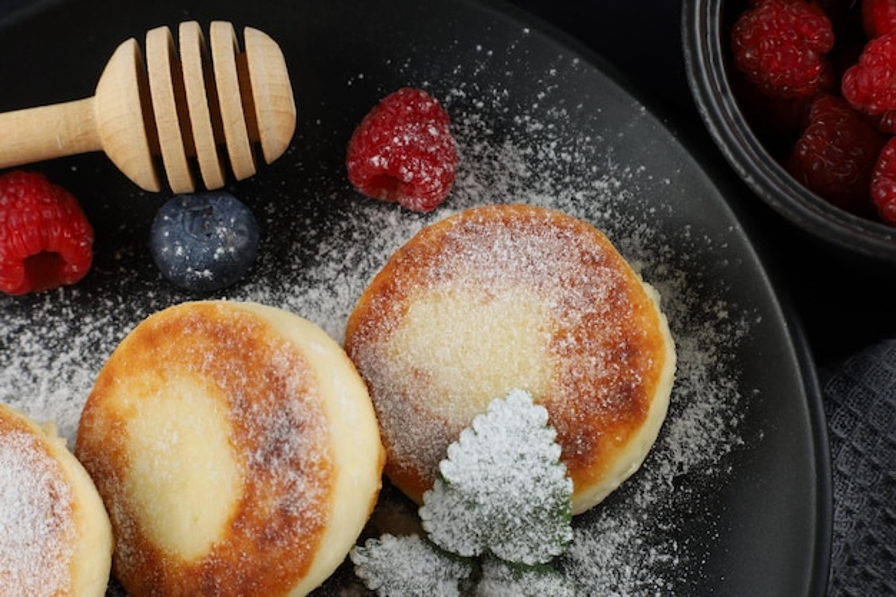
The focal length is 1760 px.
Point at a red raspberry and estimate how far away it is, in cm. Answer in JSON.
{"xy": [404, 152], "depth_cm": 29.8}
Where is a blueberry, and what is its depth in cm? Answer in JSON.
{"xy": [203, 241], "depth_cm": 30.0}
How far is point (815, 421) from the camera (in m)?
0.29
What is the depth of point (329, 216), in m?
0.31
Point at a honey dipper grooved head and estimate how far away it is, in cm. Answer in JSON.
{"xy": [195, 106], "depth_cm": 28.8}
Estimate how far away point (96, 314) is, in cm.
31.1
